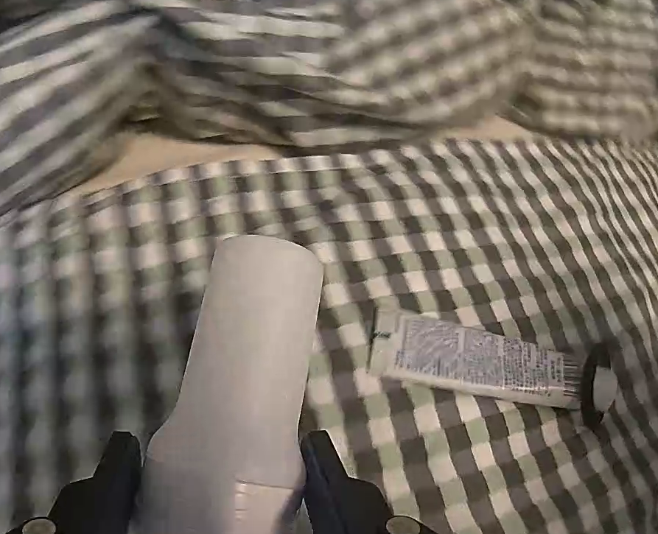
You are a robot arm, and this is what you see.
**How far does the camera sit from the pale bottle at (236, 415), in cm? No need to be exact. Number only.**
10

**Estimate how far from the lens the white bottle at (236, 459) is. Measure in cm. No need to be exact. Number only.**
9

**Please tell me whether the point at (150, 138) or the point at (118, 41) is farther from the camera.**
point at (150, 138)

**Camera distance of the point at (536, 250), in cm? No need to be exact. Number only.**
23

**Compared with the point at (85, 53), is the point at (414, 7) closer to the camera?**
no

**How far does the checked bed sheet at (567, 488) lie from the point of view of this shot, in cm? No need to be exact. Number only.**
15

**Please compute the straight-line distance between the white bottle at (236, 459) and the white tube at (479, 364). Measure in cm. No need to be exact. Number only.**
12

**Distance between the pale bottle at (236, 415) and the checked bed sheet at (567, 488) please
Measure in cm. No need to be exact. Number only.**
15

